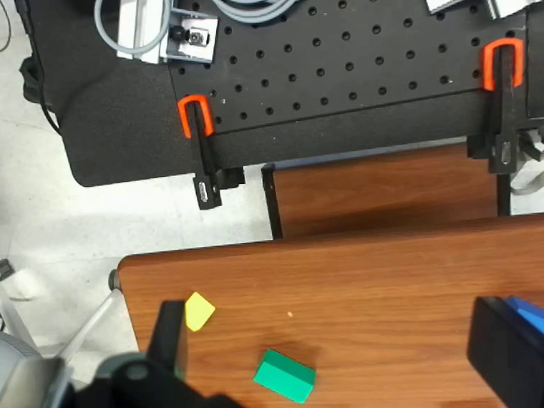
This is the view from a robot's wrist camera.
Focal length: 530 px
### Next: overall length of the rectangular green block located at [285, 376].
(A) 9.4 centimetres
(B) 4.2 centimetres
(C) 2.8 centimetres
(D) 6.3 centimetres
(D)

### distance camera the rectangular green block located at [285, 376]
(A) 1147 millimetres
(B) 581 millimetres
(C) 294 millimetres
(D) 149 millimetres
(B)

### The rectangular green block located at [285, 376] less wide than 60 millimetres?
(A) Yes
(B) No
(A)

